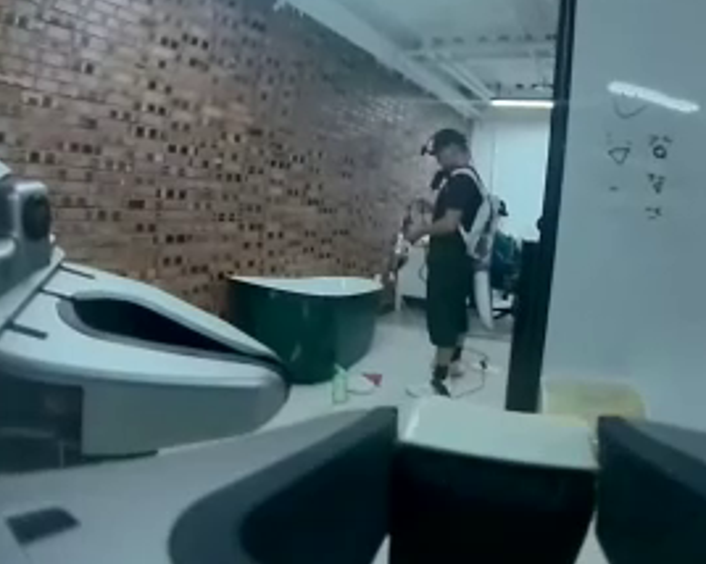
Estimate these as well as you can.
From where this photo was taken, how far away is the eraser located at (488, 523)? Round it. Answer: approx. 9 centimeters
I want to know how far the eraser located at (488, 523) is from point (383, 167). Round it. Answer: approx. 380 centimeters
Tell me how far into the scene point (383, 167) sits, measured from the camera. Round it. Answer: approx. 371 centimeters
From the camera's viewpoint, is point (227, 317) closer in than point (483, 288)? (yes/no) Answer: no
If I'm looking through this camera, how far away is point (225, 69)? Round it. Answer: approx. 229 centimeters
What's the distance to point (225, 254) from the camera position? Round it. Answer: approx. 260 centimeters
